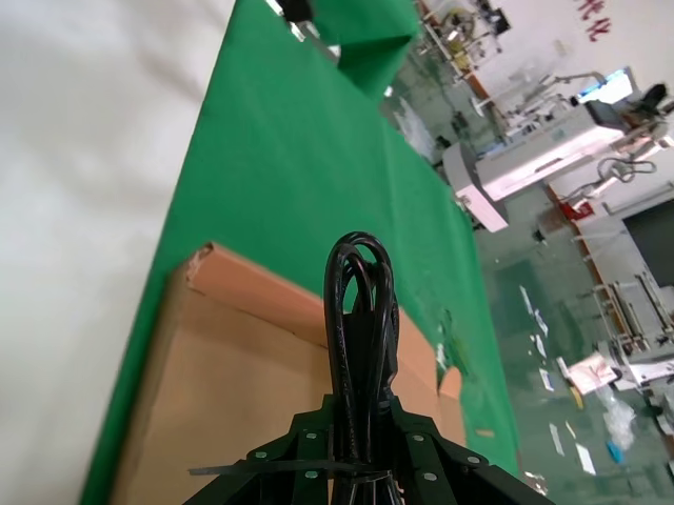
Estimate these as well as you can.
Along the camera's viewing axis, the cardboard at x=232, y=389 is 11 inches out.
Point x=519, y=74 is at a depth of 194 inches.
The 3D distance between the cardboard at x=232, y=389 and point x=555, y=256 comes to 215 inches.
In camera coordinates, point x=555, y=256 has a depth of 197 inches.
